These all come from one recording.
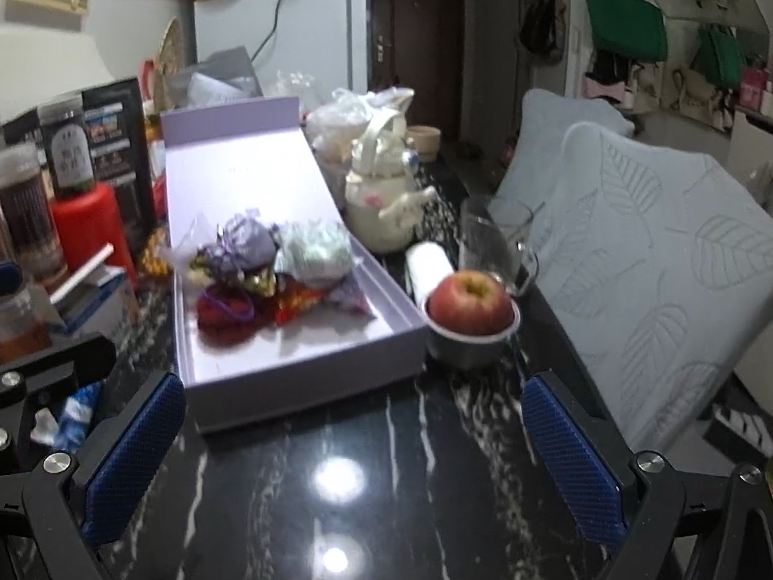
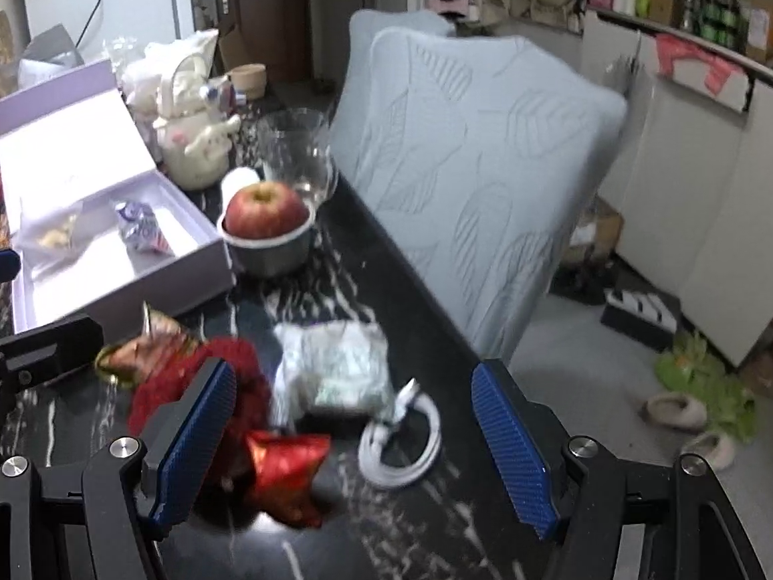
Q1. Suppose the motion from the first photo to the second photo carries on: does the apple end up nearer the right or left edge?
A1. Left

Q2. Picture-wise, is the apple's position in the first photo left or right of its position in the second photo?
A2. Right

